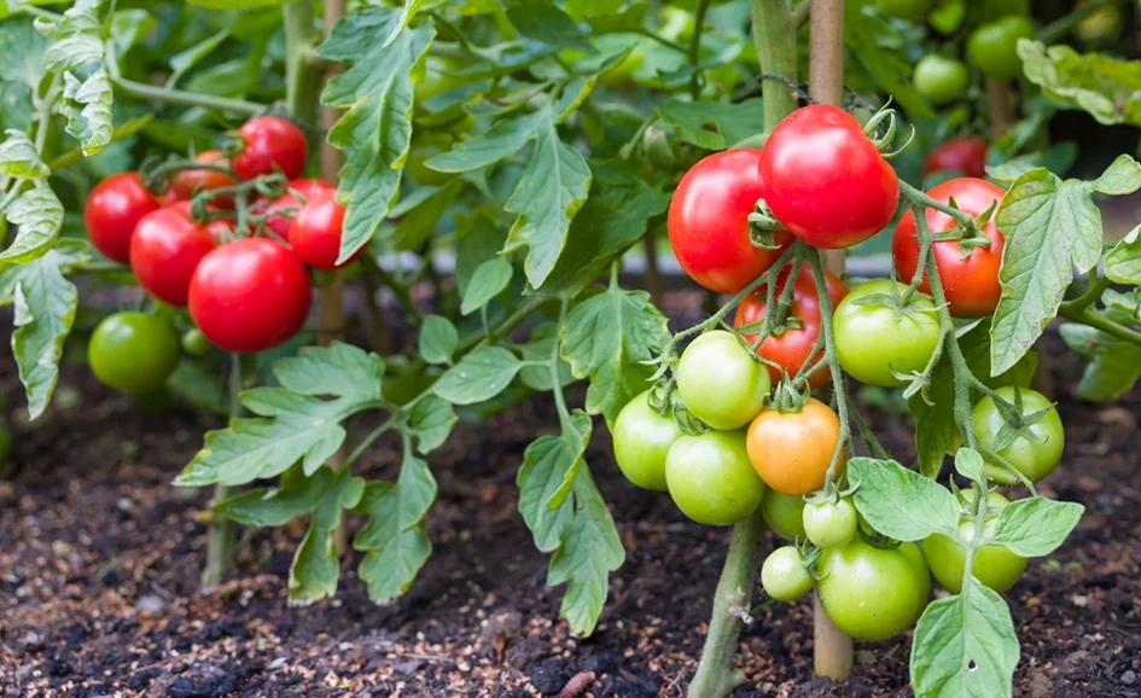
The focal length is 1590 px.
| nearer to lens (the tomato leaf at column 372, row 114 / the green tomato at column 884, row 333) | The green tomato |
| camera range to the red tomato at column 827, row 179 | 76 centimetres |
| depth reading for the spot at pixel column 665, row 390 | 82 centimetres |
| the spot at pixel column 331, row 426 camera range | 99 centimetres |
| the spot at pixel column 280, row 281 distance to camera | 101 centimetres |
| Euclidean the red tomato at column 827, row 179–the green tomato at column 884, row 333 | 8 centimetres |
